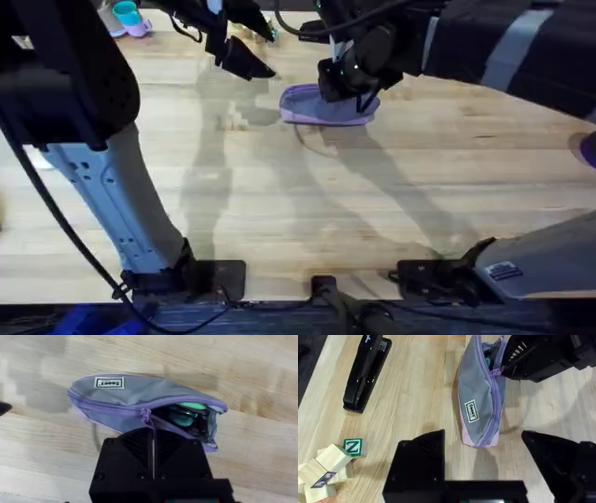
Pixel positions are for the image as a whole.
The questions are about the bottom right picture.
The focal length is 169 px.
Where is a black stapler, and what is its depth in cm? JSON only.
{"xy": [365, 373], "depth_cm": 32.6}
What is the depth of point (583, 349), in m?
0.185
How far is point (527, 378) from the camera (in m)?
0.239
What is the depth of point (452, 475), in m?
0.316
